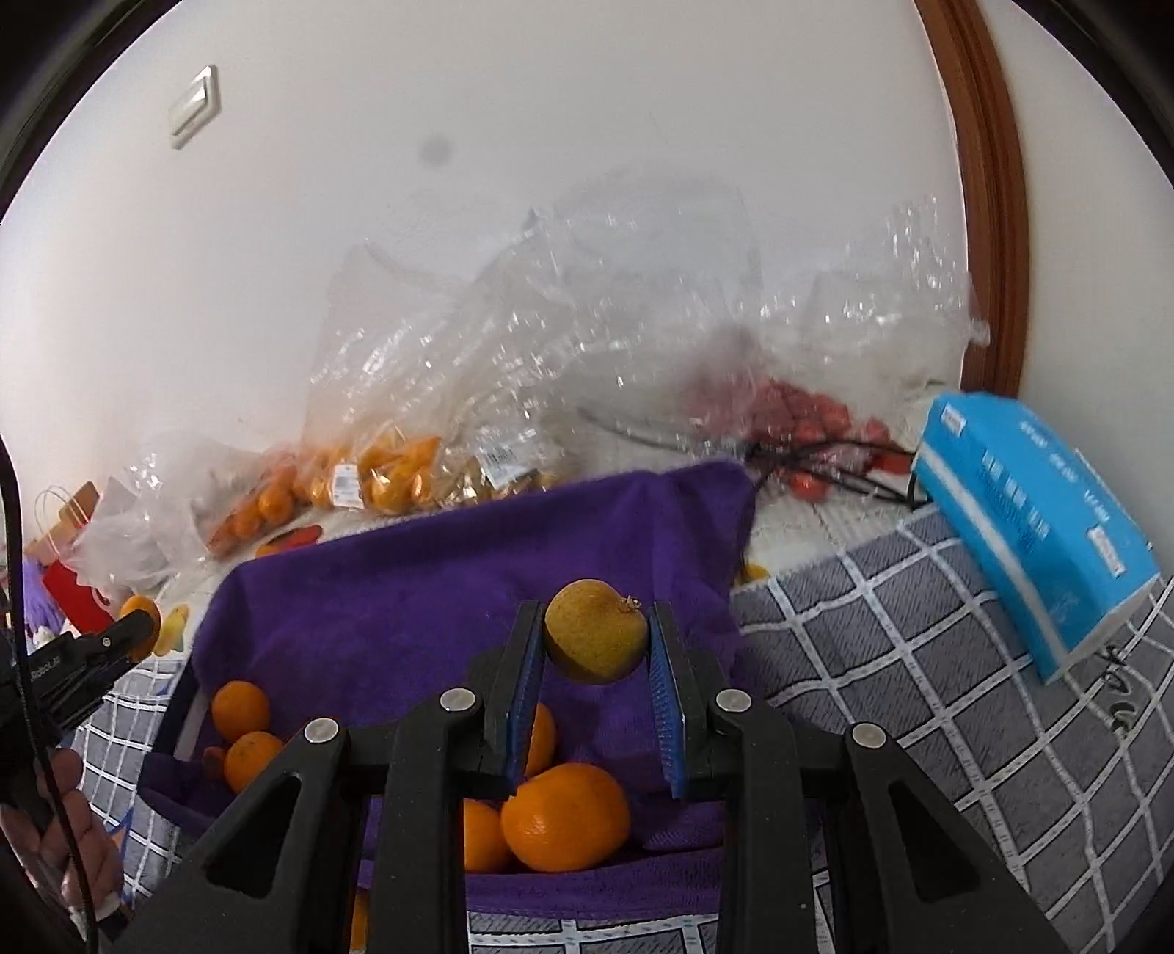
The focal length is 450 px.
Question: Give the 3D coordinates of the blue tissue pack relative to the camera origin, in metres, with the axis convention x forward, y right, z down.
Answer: (0.171, 0.188, -0.024)

